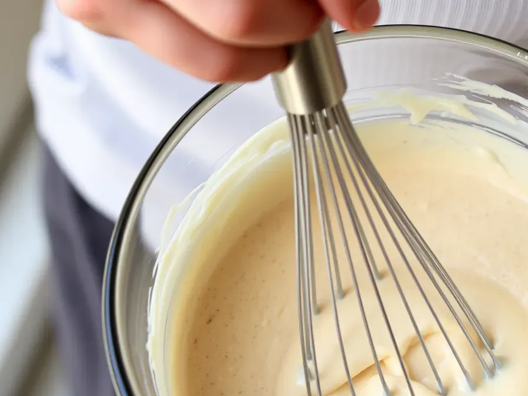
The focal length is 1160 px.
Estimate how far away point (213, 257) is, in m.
0.510
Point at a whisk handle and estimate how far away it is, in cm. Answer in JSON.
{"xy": [311, 74], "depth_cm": 37.8}
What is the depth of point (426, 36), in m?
0.479
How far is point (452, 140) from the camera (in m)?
0.531
